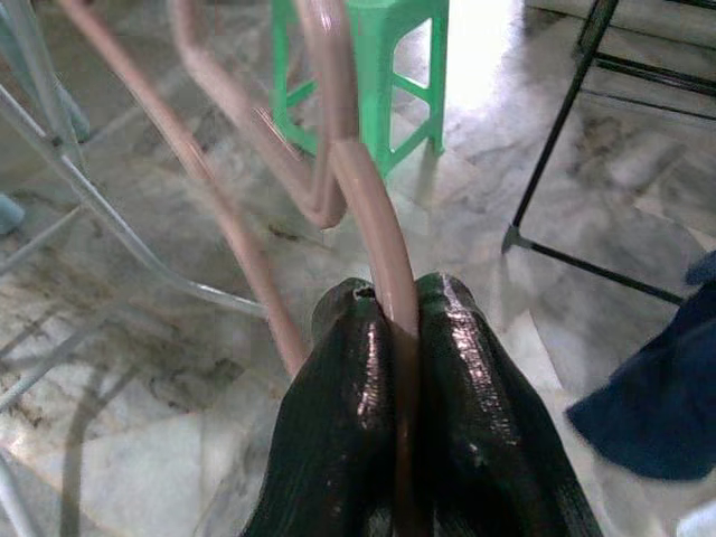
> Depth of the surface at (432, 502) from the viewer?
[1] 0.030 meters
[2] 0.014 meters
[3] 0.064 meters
[3] 0.064 meters
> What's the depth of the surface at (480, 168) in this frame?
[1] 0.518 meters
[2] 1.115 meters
[2] 1.115 meters
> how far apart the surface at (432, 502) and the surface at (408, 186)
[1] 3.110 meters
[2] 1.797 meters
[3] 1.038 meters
[3] 1.038 meters
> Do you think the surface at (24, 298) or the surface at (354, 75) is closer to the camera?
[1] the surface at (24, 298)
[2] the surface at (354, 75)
[2] the surface at (354, 75)
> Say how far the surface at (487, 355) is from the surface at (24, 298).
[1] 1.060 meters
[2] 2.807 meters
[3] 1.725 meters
[1] 1.060 meters
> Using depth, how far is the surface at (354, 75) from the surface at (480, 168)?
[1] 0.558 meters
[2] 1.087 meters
[2] 1.087 meters
